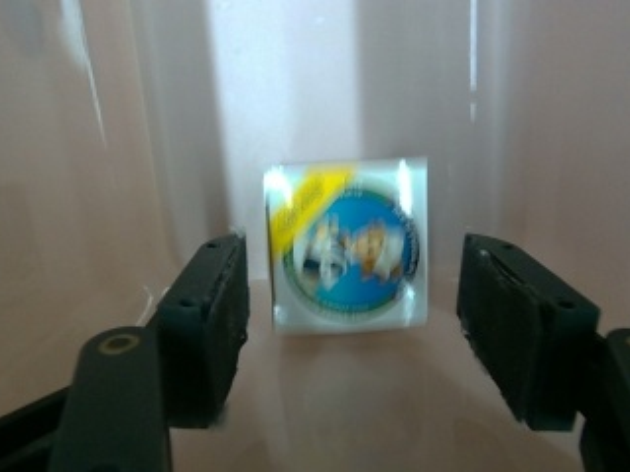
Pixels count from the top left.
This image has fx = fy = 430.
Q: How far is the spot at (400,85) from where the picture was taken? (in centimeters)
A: About 16.5 centimeters.
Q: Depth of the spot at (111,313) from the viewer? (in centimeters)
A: About 19.0 centimeters.
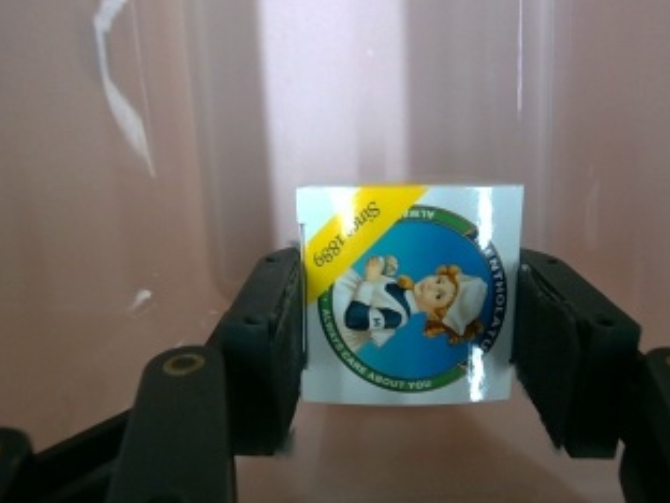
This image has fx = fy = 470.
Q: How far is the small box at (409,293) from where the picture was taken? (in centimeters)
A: About 9.6 centimeters.
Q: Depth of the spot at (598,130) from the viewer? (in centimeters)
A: About 17.9 centimeters.
